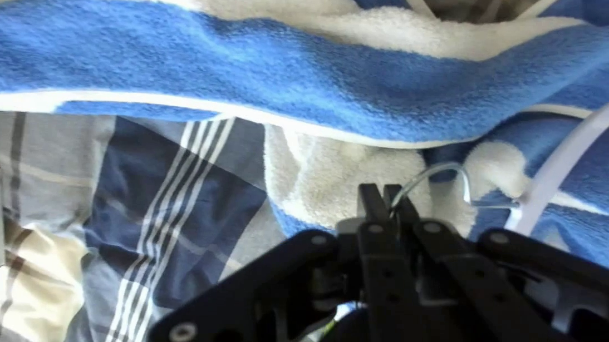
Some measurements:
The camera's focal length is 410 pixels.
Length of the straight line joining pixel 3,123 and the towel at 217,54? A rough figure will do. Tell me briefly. That's roughly 0.23m.
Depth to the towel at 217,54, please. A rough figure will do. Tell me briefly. It's roughly 0.26m from the lens.
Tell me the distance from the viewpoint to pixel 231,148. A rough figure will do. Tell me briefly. That's 0.35m.
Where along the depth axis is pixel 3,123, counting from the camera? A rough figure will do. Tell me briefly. The camera is 0.36m from pixel 3,123.
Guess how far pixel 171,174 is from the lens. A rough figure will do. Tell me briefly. It's roughly 0.36m from the lens.
